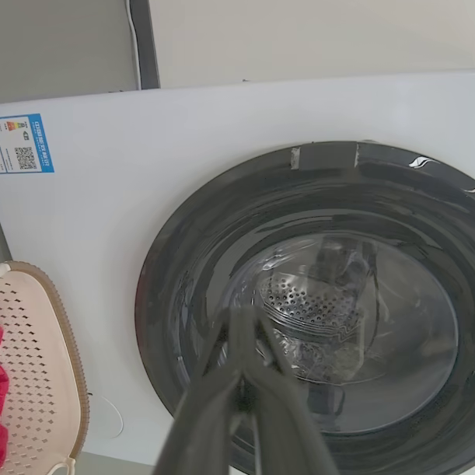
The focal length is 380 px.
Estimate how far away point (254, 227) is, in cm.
42.8
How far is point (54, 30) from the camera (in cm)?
59.4
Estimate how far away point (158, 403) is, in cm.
60.4
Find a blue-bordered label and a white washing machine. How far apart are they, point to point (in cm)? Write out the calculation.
Blue-bordered label: pixel (10, 137), depth ~ 44.8 cm
White washing machine: pixel (452, 218), depth ~ 36.4 cm
Offset across the image ~ 49.1 cm
Depth offset = 44.8 - 36.4 = 8.4 cm
Total distance = sqrt(offset across the image**2 + depth offset**2) = sqrt(49.1**2 + 8.4**2) = 49.8 cm
